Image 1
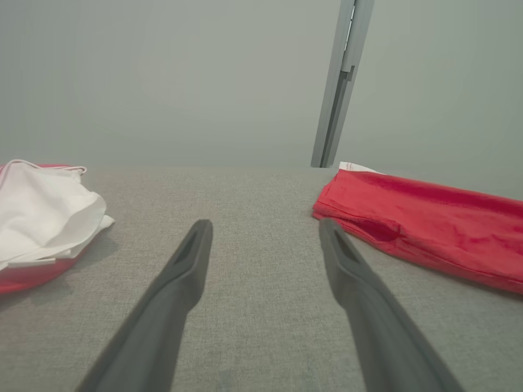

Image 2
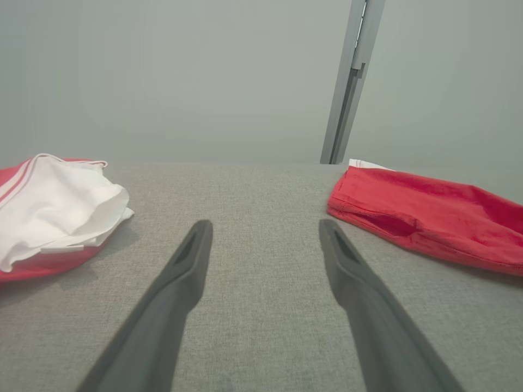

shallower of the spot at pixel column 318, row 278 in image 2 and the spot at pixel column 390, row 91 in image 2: the spot at pixel column 318, row 278 in image 2
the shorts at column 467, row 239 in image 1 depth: 25 centimetres
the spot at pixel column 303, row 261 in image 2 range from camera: 24 centimetres
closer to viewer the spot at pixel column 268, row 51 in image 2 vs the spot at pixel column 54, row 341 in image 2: the spot at pixel column 54, row 341 in image 2
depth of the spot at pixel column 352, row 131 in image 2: 70 centimetres
